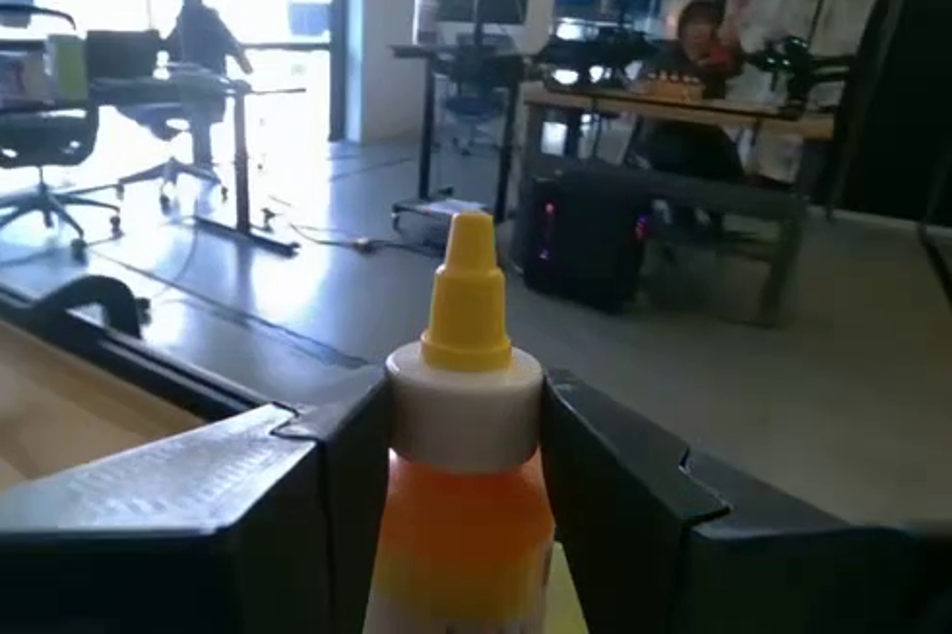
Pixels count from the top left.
real length of the yellow cap located at x=468, y=317 - 0.025 meters
estimated 3D distance, the small orange food coloring bottle located at x=456, y=501 to the yellow cap located at x=468, y=317 - 0.028 meters
estimated width of the yellow cap located at x=468, y=317 - 0.011 meters
